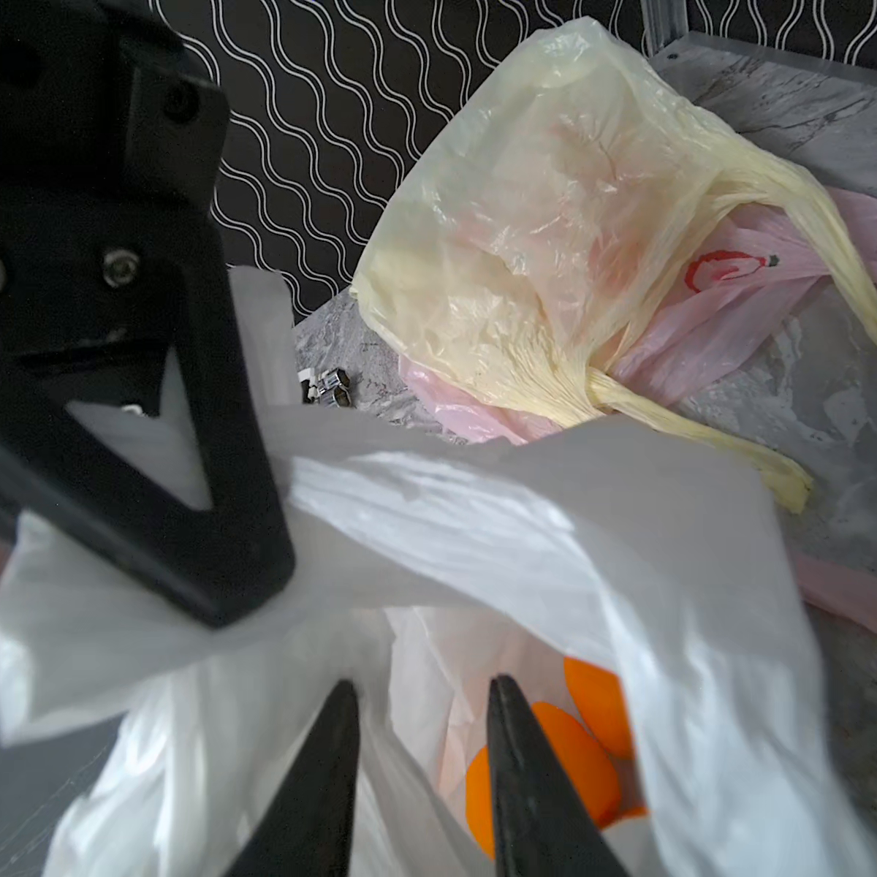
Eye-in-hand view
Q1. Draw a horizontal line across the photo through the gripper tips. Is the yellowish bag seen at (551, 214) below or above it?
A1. In the photo, the yellowish bag seen at (551, 214) is above the gripper tips.

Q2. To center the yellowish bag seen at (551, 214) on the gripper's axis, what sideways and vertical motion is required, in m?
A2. The gripper should go 0.103 m to the right and 0.054 m up.

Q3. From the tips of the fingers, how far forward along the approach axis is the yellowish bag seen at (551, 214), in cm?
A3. Close to 38.6 cm.

